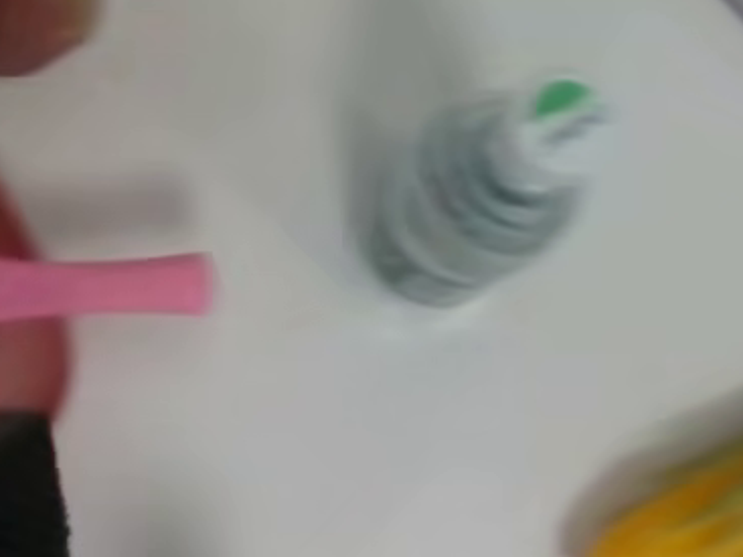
(1) Say whether the saucepan near (x=84, y=286) is left of the gripper.
Solution: yes
(2) How far is the saucepan near (x=84, y=286) in front of your fingers, counting only the direction they point? Answer in mm. No need to be exact. Number only.
Solution: 230
